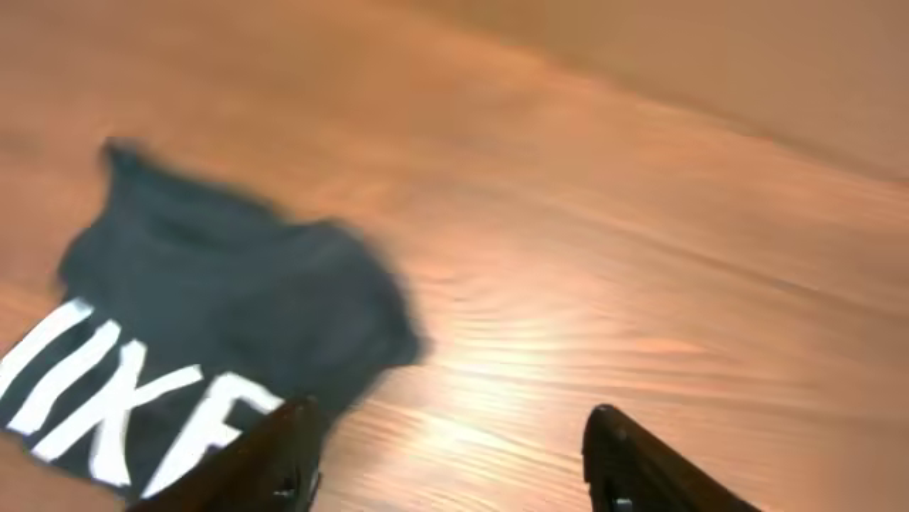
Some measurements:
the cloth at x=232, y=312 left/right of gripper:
left
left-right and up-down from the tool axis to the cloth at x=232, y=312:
left: 182 mm and down: 133 mm
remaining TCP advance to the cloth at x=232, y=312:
246 mm
